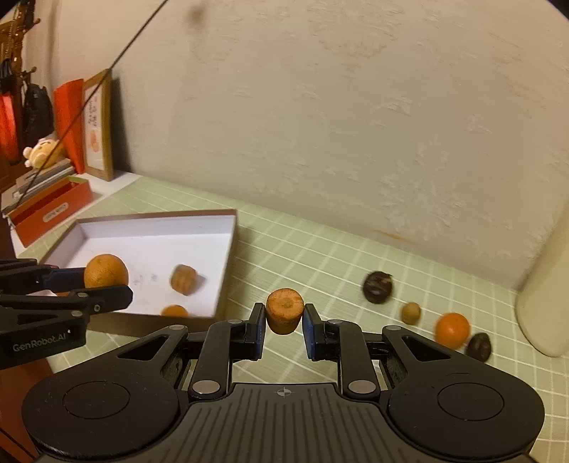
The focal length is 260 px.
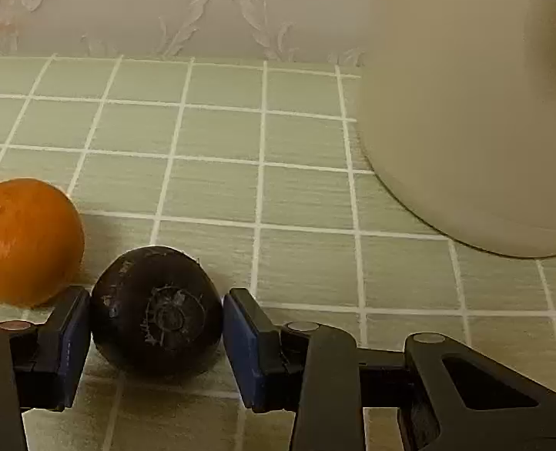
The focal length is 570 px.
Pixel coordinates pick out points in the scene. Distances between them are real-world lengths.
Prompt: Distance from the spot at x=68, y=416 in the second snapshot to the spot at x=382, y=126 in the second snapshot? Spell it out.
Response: Sixteen centimetres

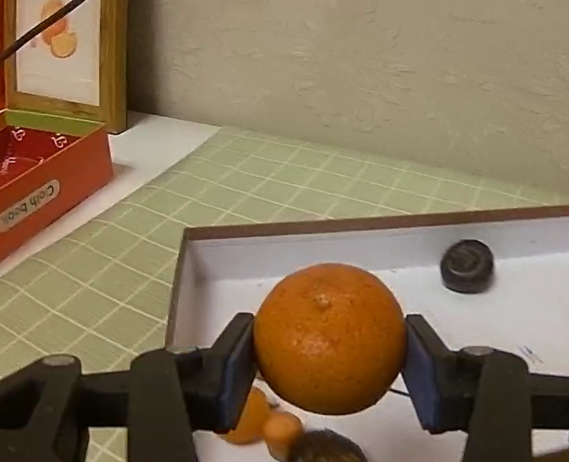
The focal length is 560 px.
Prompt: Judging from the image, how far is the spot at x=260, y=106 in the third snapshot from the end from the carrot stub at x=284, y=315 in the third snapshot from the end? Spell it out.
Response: Forty centimetres

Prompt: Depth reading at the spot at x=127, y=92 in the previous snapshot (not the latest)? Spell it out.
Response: Twenty-seven centimetres

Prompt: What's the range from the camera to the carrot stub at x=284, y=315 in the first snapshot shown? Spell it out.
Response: Thirteen centimetres

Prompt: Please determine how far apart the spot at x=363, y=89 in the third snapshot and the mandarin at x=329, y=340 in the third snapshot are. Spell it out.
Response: Forty-eight centimetres

